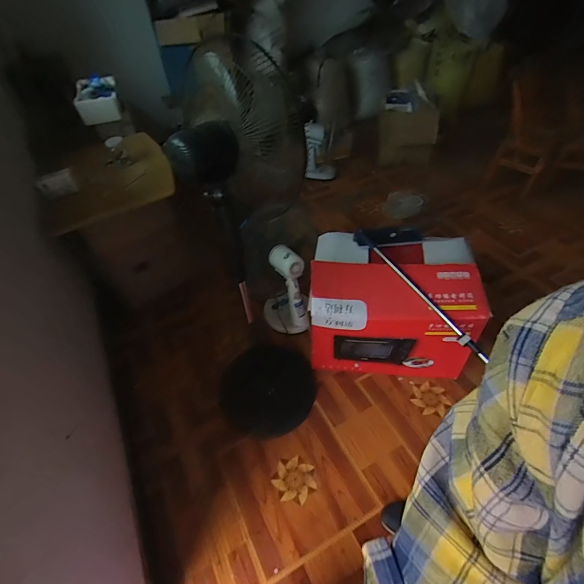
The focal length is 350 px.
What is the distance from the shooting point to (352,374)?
1.516 meters

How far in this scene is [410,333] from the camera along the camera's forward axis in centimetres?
126.5

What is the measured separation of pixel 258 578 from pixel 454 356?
3.236 feet

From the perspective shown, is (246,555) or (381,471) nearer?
(246,555)

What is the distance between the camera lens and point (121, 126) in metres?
2.018

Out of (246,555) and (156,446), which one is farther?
(156,446)

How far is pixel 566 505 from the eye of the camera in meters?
0.181

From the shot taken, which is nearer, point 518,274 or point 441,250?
point 441,250

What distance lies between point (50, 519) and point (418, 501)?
66.6cm

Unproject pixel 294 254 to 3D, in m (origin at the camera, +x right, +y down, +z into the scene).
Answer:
(0.008, -0.151, 1.435)

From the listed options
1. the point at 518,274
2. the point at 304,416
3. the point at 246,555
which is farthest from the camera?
the point at 518,274

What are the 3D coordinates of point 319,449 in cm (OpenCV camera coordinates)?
(10.1, 57.7, 129.5)

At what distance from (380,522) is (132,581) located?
0.731 metres

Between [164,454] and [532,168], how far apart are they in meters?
2.684

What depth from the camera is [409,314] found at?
120.6 cm

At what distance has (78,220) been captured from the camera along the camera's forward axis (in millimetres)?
1520

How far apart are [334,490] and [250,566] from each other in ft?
1.116

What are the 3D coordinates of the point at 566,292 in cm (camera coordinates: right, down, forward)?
(15.5, 0.0, 19.9)

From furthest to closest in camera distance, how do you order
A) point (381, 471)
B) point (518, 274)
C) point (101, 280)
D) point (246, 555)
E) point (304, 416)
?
1. point (518, 274)
2. point (101, 280)
3. point (304, 416)
4. point (381, 471)
5. point (246, 555)

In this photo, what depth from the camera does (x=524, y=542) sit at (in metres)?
0.236

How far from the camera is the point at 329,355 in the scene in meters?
1.462

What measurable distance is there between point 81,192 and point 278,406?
125.9 centimetres

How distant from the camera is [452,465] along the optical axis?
0.298m
